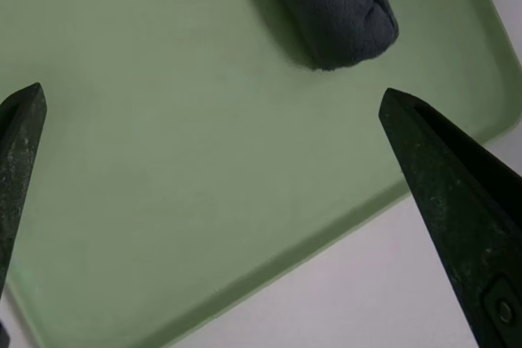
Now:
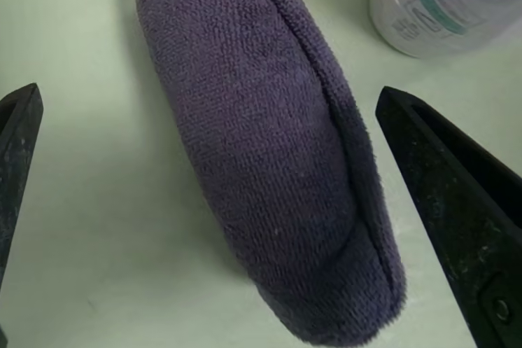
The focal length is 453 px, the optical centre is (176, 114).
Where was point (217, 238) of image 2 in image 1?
[285, 42]
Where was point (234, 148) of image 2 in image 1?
out of view
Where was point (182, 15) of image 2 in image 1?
out of view
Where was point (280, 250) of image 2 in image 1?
[343, 13]
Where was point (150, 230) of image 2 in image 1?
[249, 38]
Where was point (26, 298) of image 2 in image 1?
[182, 80]
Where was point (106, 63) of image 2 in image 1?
out of view
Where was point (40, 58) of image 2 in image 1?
out of view
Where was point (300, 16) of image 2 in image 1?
out of view
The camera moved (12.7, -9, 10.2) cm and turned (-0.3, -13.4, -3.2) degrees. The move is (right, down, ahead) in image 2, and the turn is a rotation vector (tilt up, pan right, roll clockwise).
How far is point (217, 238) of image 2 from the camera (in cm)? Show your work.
In image 1: (285, 42)
Lens distortion: small
Without the rotation = (285, 42) rotated by (0.3, 13.4, 3.2) degrees = (411, 43)
Parallax in y = 43 − 238 = -195 px
Pixels from centre = 43 − 114 = -71 px
Depth = (focal length × move down − pixels from centre × move ahead) ÷ parallax = (453 × (-9) − (-71) × 10.2) ÷ (-195) = (-4077 − (-724.2)) ÷ (-195) = -3352.8 ÷ (-195) = 17.2 cm
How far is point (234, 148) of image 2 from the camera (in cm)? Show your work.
In image 1: out of view, so can't triangulate
Estimated depth ≈ 13.2 cm
